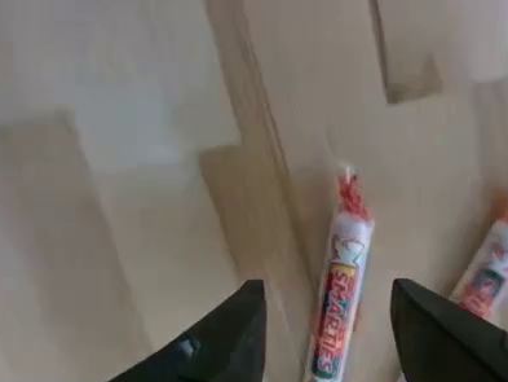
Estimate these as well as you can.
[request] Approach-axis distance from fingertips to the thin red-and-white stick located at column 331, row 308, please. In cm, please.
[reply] 1.3
